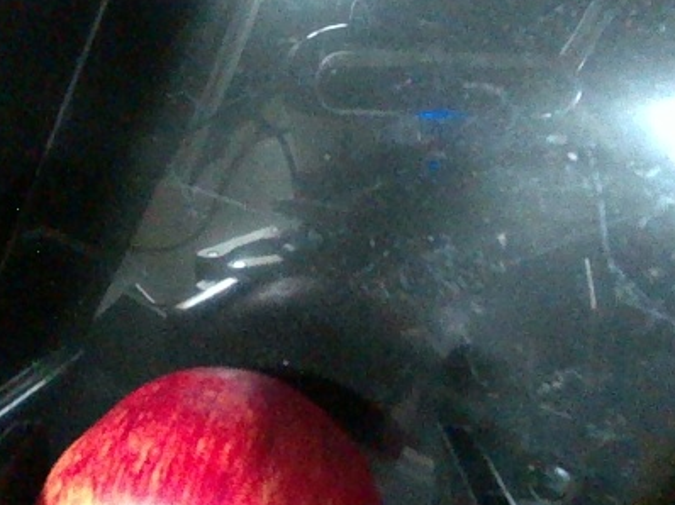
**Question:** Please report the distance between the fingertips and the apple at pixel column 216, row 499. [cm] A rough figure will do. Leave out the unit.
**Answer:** 5

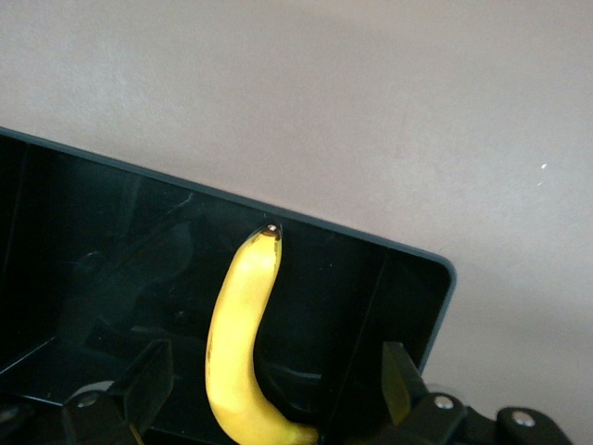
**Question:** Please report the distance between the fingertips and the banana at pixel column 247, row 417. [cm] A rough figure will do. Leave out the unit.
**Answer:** 14

